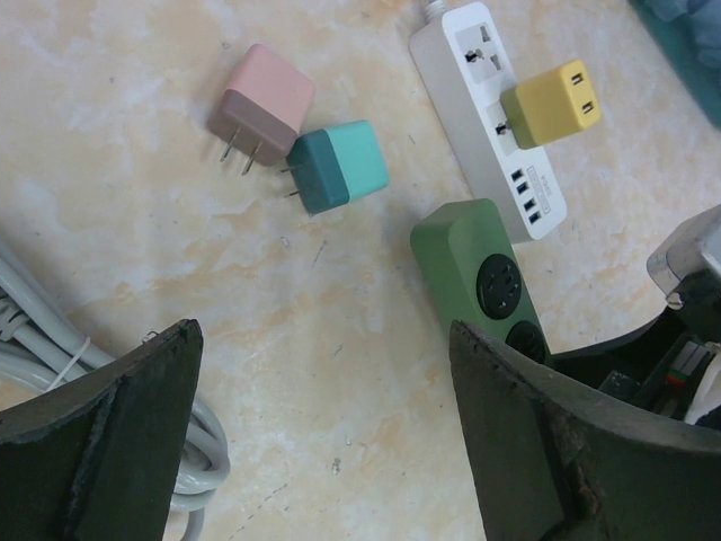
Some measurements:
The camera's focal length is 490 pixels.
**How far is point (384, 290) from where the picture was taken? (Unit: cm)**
30.0 centimeters

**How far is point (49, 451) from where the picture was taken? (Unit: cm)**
6.5 centimeters

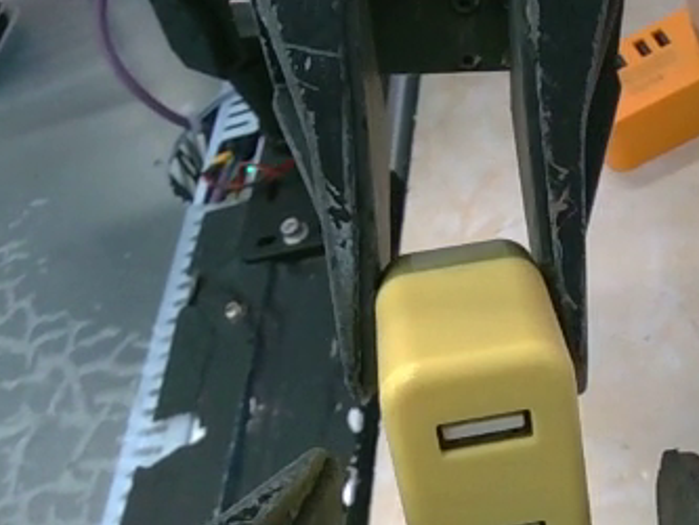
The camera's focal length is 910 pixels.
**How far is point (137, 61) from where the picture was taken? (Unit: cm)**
65.6 centimeters

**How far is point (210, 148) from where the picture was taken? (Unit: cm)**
56.2 centimeters

